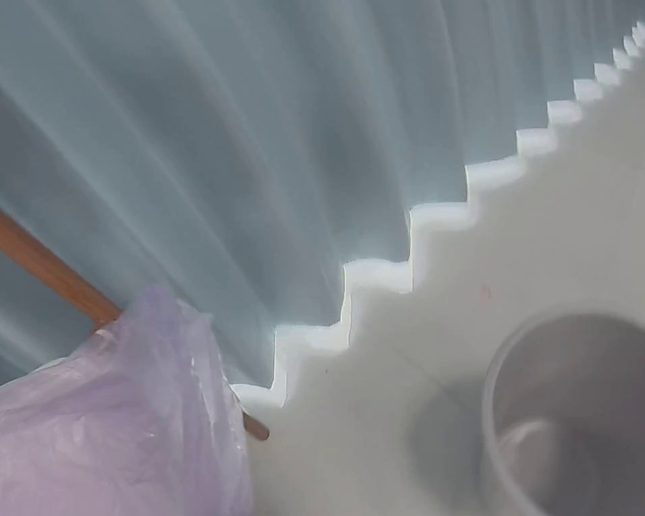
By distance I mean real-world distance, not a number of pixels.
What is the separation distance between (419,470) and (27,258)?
64.8 centimetres

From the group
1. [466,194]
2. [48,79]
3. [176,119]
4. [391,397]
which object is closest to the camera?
[48,79]

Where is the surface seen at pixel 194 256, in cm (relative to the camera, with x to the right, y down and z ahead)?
(-21.4, -0.8, 57.3)

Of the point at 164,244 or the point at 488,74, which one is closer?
the point at 164,244

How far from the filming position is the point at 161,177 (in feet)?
1.65

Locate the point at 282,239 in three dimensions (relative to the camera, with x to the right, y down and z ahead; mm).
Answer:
(-72, -34, 654)

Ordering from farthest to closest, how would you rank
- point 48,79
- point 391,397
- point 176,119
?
point 391,397
point 176,119
point 48,79

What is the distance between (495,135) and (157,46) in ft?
2.77

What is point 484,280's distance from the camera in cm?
76.3

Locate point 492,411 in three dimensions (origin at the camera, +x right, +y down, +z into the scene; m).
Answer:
(0.187, 0.148, 0.342)

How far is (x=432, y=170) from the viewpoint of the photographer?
877mm

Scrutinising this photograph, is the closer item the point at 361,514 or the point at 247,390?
the point at 361,514

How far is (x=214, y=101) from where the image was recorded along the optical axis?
46.6cm

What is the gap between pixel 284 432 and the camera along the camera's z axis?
671 mm

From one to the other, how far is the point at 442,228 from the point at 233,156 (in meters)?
0.58

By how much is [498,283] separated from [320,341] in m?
0.41

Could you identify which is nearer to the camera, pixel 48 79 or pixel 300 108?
pixel 48 79

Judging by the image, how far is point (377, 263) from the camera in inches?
35.65

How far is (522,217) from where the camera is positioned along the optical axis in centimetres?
84.0

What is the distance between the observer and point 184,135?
495mm

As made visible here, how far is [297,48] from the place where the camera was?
0.54 metres

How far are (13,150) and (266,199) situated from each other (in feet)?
1.26

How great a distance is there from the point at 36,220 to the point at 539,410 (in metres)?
0.79
